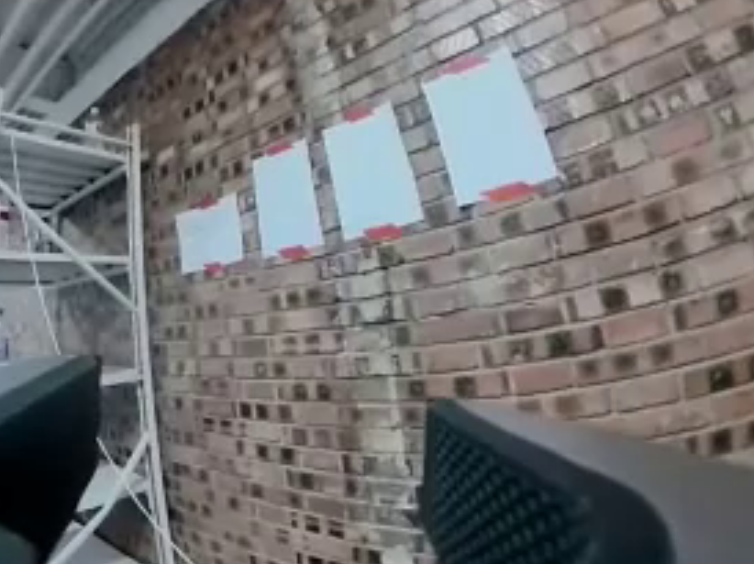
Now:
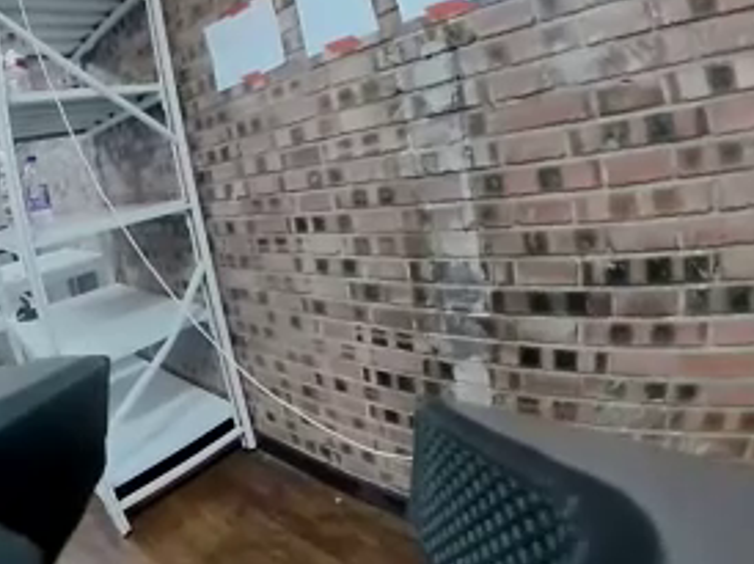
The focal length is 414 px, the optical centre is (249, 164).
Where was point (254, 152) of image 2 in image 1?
[209, 336]
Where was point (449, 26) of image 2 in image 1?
[382, 248]
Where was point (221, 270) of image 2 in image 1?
[165, 444]
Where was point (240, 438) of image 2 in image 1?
out of view
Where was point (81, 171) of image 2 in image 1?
[39, 320]
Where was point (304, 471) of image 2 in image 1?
out of view
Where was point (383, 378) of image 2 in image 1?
[315, 563]
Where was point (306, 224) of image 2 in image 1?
[250, 410]
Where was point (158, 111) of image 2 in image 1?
[123, 282]
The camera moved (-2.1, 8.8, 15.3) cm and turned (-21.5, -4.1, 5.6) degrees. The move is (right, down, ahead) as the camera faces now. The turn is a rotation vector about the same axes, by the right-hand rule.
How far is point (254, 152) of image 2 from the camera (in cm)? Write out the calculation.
Match in image 1: (209, 336)
Lens distortion: too large to triangulate
Depth by eye ≈ 123.5 cm
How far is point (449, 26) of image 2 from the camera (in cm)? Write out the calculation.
Match in image 1: (382, 248)
Lens distortion: too large to triangulate
Depth by eye ≈ 75.6 cm
